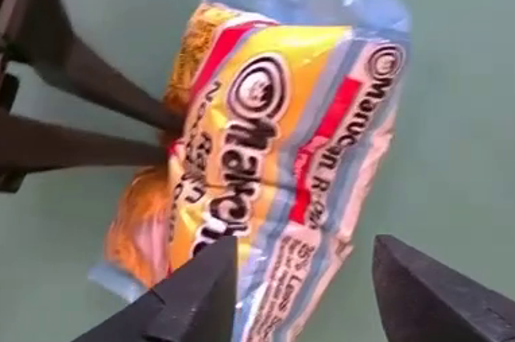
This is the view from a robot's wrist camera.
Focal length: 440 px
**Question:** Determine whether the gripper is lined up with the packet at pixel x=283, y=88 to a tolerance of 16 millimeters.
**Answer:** no

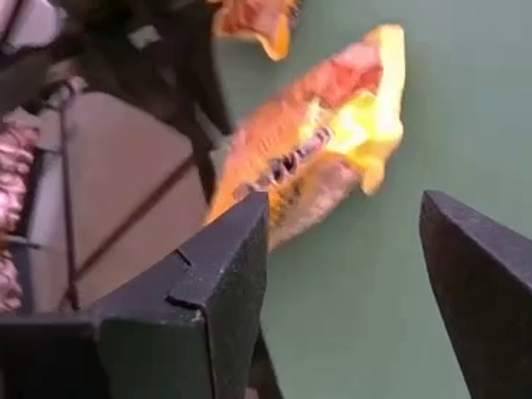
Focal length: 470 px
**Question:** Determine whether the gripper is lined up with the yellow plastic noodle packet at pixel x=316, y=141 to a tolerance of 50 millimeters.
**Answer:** yes

